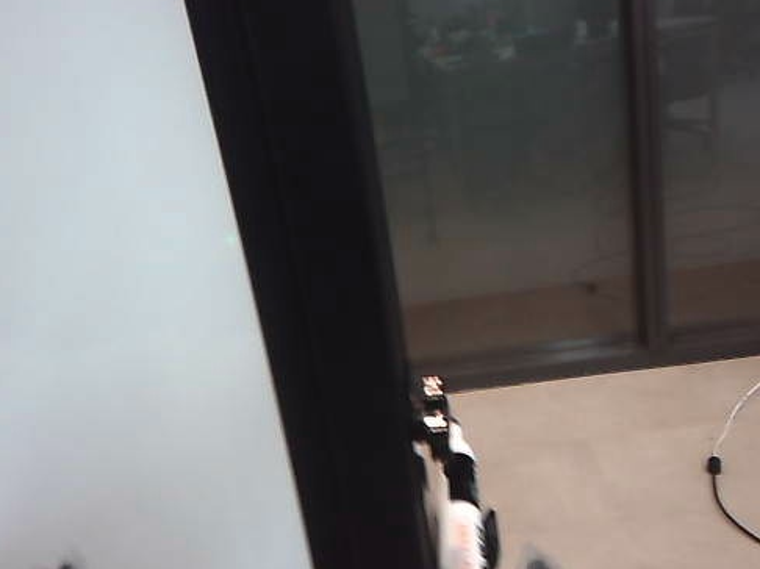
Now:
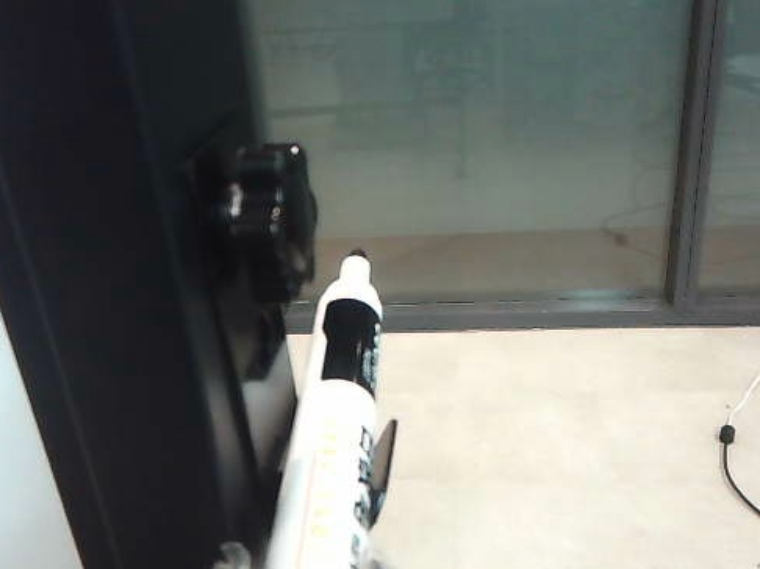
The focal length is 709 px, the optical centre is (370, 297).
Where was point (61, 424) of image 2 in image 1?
[338, 536]
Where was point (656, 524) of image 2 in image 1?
[661, 559]
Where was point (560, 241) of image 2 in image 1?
[537, 300]
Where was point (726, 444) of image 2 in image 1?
[714, 475]
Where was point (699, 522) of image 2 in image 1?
[701, 552]
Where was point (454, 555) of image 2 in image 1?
out of view
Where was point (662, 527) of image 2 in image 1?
[667, 561]
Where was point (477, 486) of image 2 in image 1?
hidden
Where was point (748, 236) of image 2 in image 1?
[707, 278]
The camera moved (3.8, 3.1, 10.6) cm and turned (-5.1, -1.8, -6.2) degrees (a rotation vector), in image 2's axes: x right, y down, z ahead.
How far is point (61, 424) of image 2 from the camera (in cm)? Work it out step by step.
In image 1: (338, 536)
Lens distortion: small
Without the rotation = (338, 536) rotated by (5.1, 1.8, 6.2) degrees = (339, 464)
Parallax in x = 339 - 61 = 278 px
Pixels from centre = 339 - 370 = -31 px
Depth = (focal length · move right - pixels from centre · move ahead) / parallax = (709 · 3.8 - (-31) · 10.6) / 278 = (2694.2 - (-328.6)) / 278 = 3022.8 / 278 = 10.9 cm
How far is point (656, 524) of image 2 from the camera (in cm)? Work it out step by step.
In image 1: (661, 559)
Lens distortion: small
Without the rotation = (661, 559) rotated by (5.1, 1.8, 6.2) degrees = (652, 522)
Parallax in x = 652 - 656 = -4 px, too small to triangulate
Estimated depth ≈ 120.1 cm
